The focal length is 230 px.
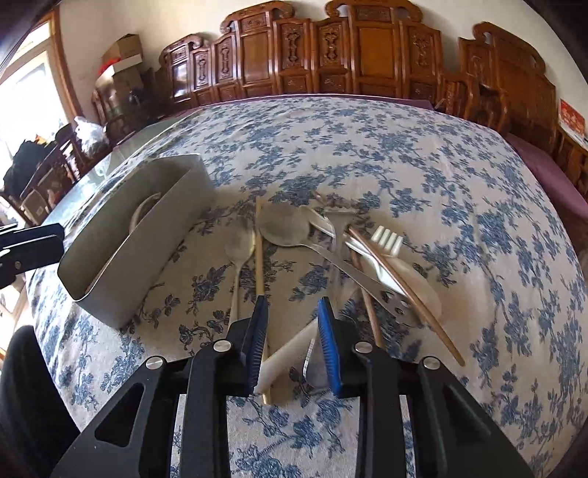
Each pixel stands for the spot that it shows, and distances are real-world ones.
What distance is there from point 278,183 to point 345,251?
12.8 centimetres

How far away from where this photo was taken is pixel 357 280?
151 mm

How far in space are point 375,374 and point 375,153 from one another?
11.51 inches

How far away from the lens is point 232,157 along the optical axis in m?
0.329

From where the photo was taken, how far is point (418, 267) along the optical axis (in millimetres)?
163

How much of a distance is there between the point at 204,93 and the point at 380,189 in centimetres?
163.9

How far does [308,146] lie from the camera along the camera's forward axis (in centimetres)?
31.2

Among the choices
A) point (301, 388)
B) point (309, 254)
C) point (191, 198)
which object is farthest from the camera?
point (191, 198)

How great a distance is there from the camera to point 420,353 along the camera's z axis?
120mm

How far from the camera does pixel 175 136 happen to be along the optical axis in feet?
1.630

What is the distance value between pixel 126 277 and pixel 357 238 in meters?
0.196

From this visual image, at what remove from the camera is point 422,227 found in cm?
18.8

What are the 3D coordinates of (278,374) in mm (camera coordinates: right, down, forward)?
(-9, 79, 125)

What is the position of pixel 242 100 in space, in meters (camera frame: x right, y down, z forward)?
(-0.305, -0.897, 1.137)

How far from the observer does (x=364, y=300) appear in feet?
0.486

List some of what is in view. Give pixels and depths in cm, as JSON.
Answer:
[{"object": "grey metal tray", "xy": [154, 235], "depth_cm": 18.0}, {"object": "blue floral cloth", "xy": [404, 154], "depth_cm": 27.2}, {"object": "white plastic fork", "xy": [385, 241], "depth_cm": 16.2}, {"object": "white handle", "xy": [290, 353], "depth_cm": 13.0}]

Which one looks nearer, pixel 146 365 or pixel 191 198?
pixel 146 365

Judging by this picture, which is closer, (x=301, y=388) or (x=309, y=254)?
(x=301, y=388)
